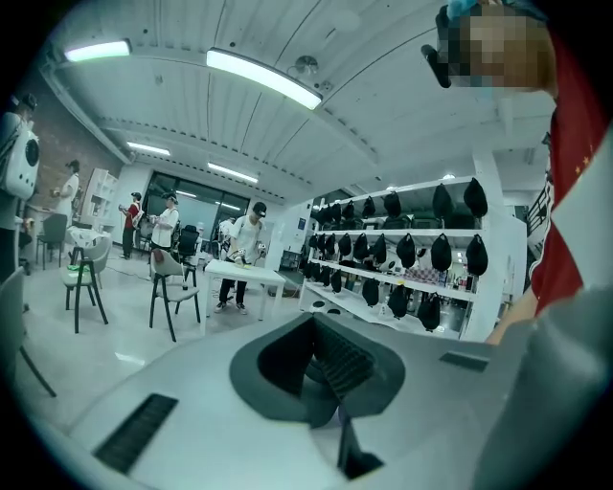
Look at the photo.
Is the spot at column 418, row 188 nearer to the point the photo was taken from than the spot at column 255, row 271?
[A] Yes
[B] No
A
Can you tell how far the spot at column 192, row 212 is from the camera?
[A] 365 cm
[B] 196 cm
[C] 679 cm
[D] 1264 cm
A
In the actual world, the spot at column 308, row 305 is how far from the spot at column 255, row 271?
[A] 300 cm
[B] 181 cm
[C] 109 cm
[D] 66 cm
C
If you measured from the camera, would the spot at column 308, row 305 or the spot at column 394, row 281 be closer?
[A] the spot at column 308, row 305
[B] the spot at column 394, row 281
B
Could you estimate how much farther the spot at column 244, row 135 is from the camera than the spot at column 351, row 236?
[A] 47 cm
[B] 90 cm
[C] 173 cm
A
